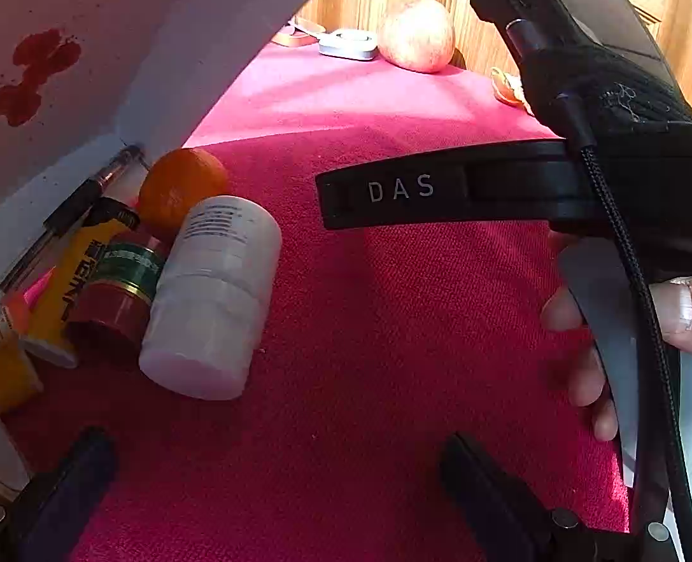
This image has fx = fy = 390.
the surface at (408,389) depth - 4.9in
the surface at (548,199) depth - 3.2in
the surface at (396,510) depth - 3.8in
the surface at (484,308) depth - 6.1in
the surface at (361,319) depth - 5.6in
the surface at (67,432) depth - 3.7in
